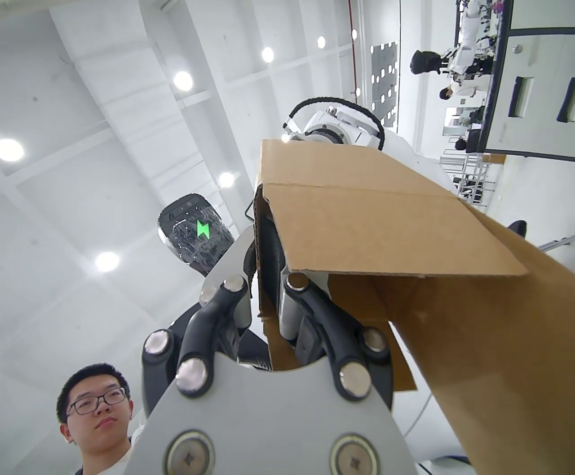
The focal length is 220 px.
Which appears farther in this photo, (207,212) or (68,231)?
(68,231)

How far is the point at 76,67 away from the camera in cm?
235.1

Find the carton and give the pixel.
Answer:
(382, 224)

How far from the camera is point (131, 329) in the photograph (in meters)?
3.495

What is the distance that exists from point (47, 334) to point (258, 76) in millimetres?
5318

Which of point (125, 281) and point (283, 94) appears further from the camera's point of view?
point (283, 94)

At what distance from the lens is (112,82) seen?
261.3cm

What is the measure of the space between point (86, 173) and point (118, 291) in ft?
5.867

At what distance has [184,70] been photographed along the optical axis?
10.995 ft

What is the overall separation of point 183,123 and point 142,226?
172.1 cm

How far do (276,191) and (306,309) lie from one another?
0.167 ft

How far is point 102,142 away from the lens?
2831 millimetres

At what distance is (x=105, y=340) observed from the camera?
3.263m

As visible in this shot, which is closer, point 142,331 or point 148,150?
point 148,150

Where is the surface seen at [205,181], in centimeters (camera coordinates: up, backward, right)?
(77.2, -366.8, -129.7)

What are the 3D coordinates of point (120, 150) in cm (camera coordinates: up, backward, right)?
(108.1, -297.8, -227.4)

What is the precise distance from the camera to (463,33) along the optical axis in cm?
118.5

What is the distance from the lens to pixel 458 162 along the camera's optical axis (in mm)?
5037
